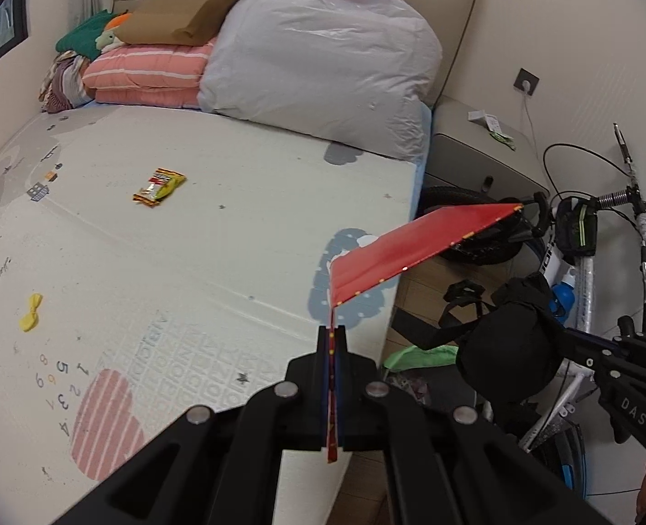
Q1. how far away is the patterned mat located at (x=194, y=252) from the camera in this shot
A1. 36.3 centimeters

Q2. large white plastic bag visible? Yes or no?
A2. yes

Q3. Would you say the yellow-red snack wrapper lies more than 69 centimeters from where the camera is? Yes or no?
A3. no

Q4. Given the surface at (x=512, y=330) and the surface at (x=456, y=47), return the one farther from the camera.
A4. the surface at (x=456, y=47)

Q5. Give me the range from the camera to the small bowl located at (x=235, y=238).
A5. I can't answer that: there isn't a small bowl in the photo.

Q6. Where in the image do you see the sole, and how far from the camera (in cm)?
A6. I don't see the sole anywhere in the frame.

